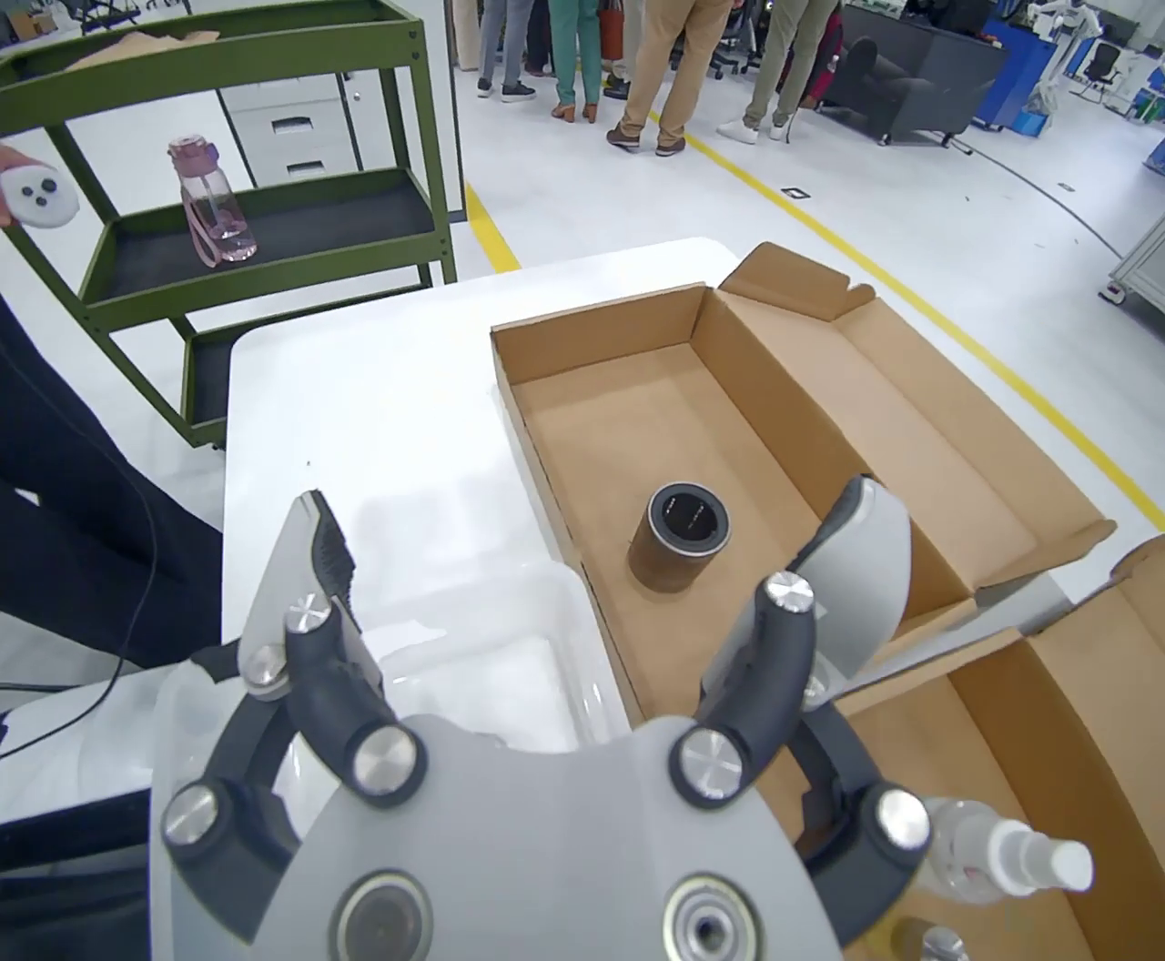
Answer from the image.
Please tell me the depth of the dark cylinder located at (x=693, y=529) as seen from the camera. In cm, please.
27.6 cm
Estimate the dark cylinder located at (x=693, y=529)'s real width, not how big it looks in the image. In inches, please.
1.9 in
